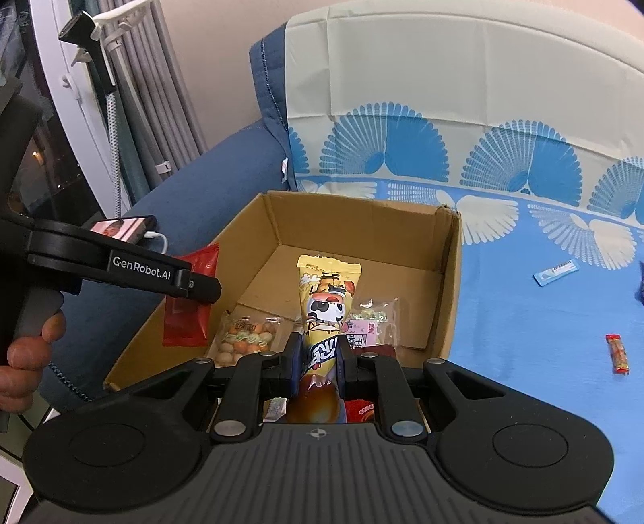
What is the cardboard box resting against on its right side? A blue and white shell-patterned cloth
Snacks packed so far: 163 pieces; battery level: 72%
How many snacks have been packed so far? 163 pieces
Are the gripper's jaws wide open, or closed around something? Closed around a snack package
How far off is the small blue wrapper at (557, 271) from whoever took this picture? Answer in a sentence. The camera is 370 millimetres from the small blue wrapper at (557, 271).
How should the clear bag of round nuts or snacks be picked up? Gently, by the edge of the bag
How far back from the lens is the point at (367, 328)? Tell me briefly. 332 millimetres or so.
